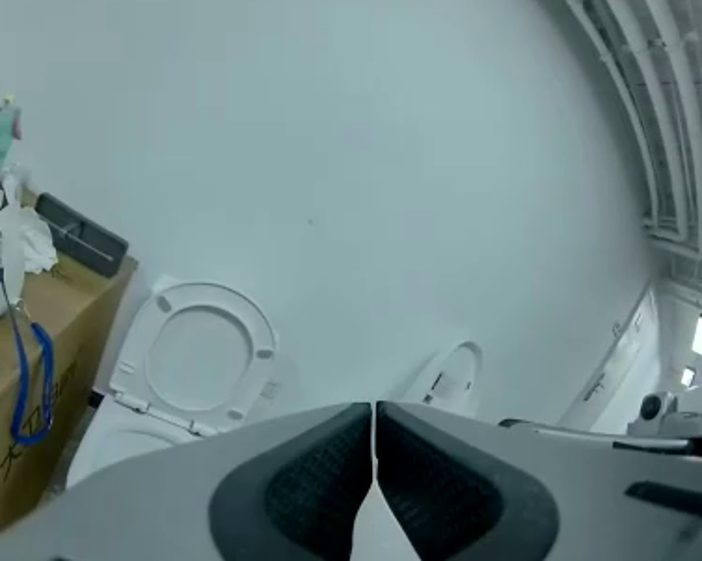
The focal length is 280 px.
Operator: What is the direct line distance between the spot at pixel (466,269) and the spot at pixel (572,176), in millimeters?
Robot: 835 millimeters.
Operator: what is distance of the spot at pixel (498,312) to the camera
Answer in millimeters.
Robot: 1281 millimeters.
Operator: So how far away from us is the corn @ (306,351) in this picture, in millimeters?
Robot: Not found.
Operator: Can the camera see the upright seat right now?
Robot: Yes.
